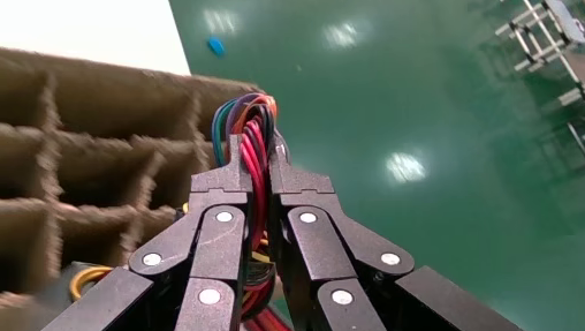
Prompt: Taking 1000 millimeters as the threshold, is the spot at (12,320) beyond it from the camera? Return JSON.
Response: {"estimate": false}

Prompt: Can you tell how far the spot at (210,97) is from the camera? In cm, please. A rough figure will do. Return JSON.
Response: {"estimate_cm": 64}

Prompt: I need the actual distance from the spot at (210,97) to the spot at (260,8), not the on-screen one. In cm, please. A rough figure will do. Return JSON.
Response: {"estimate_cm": 197}

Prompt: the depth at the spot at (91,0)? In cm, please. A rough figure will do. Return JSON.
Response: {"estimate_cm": 90}

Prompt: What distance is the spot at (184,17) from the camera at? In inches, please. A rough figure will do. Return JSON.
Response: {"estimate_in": 84}

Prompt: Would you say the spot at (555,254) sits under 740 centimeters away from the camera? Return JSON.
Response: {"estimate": true}

